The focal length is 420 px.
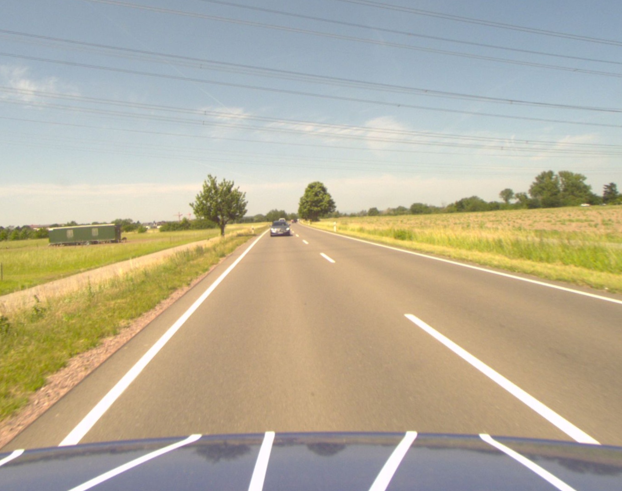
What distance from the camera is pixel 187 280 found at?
11.9 m

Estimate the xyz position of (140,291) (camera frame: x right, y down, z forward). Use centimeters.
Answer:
(-455, 120, 1069)

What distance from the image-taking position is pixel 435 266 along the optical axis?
13407 mm

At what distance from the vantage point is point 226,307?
8.01 metres

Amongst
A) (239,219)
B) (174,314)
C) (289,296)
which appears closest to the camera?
(174,314)

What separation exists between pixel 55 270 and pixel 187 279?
1837 centimetres

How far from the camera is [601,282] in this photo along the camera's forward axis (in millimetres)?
9829

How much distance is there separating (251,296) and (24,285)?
15.3m

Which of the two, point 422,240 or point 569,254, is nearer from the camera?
point 569,254

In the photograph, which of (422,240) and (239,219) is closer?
(422,240)

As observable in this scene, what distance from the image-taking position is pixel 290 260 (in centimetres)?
1647

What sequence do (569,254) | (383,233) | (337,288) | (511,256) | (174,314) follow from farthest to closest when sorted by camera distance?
(383,233), (511,256), (569,254), (337,288), (174,314)

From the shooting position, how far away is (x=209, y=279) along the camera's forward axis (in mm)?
11866

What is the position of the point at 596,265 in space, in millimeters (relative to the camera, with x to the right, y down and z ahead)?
(7314, 472, 11747)

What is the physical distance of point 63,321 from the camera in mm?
7441

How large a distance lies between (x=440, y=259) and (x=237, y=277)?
7.75 metres

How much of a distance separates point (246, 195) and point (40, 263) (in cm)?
2055

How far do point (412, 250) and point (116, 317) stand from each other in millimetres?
14537

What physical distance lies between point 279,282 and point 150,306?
12.5 feet

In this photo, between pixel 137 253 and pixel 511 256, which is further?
pixel 137 253

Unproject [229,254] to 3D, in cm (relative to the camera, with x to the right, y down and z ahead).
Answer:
(-415, 43, 2056)

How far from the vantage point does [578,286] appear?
31.3 feet

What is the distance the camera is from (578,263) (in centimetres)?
1221
